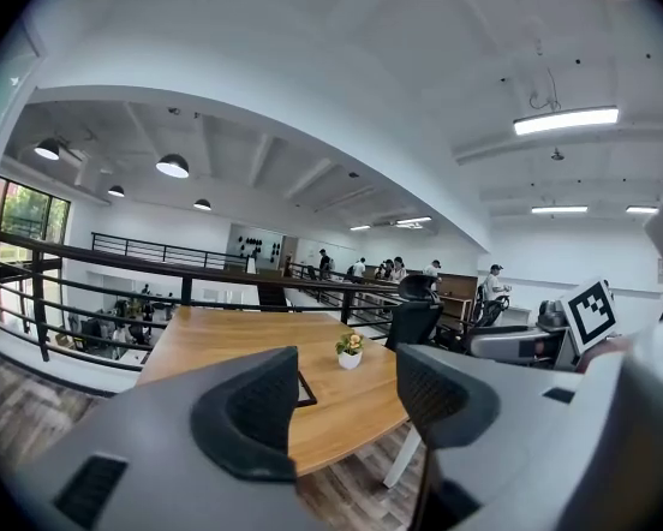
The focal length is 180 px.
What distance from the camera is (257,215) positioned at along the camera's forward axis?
5464mm

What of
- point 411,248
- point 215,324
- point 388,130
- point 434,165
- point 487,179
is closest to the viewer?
point 215,324

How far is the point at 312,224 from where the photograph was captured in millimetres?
5792

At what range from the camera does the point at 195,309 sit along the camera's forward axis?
2.946ft

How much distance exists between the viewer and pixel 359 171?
1695mm

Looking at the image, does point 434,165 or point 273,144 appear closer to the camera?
point 434,165

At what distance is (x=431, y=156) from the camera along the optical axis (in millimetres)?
2268

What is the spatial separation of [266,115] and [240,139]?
3024mm

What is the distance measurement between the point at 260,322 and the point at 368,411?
0.733m

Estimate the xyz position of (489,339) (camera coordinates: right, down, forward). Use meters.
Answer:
(0.182, 0.089, 0.159)

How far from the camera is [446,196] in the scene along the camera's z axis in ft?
8.113

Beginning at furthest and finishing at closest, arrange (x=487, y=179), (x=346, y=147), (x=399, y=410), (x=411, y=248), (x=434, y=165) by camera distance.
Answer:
(x=411, y=248) > (x=487, y=179) > (x=434, y=165) > (x=346, y=147) > (x=399, y=410)

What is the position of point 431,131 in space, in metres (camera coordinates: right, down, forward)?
(1.591, -2.172, 2.248)

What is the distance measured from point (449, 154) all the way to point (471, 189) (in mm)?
1153

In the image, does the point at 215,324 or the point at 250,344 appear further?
the point at 215,324

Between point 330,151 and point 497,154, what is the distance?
2.987 meters

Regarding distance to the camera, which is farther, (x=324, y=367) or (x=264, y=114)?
(x=264, y=114)

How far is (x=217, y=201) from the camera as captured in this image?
4.864m

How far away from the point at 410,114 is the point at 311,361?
3.070 metres

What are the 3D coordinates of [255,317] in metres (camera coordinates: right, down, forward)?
(-0.451, 0.309, 1.016)

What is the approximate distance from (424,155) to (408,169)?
59.8 cm

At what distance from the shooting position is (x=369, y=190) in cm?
454.2

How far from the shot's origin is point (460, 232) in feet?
9.584
